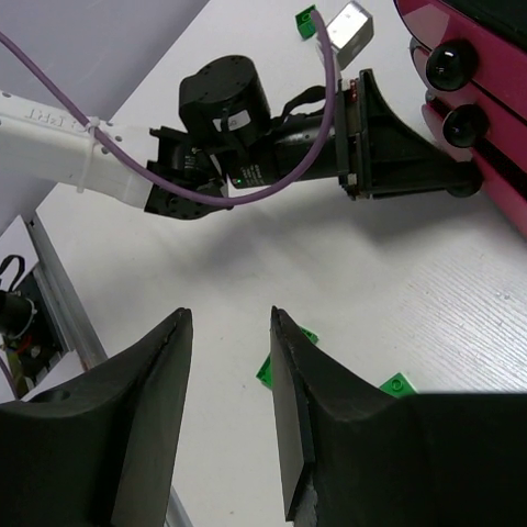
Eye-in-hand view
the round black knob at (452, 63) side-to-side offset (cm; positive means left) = -13.1
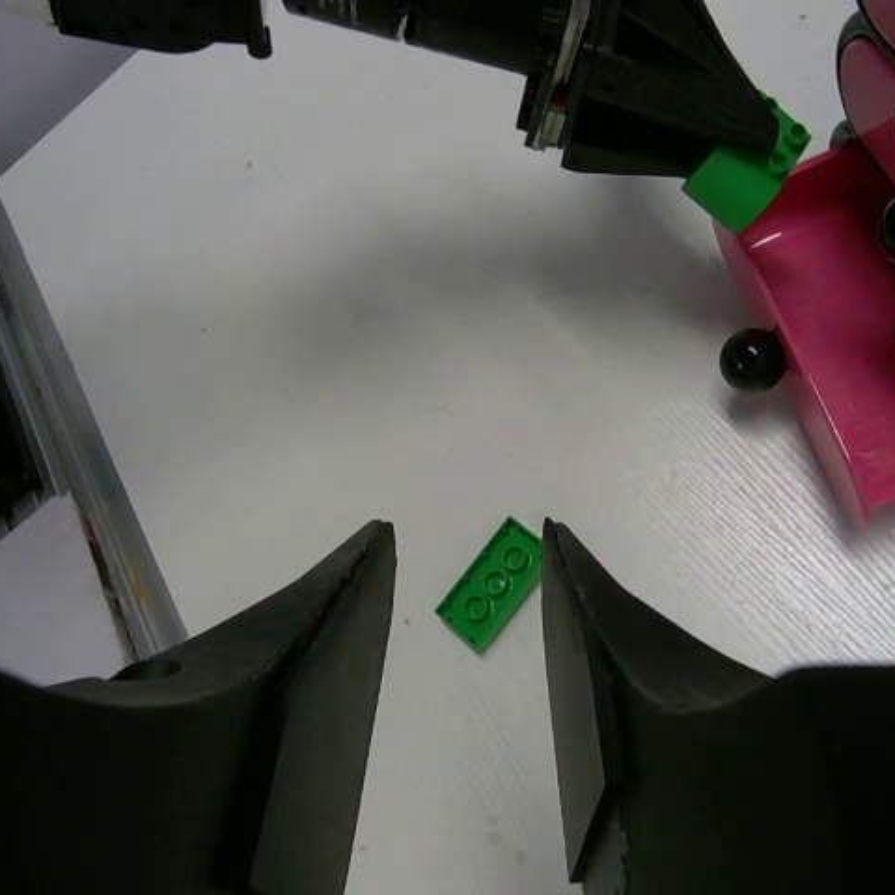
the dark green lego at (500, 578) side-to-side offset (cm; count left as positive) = -0.7
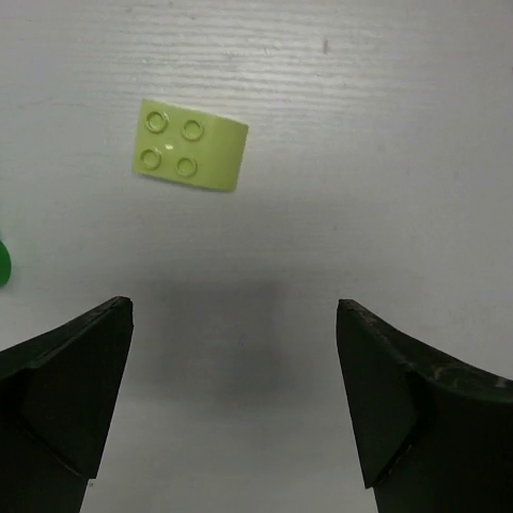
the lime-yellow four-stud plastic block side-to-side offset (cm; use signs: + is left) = 2.2
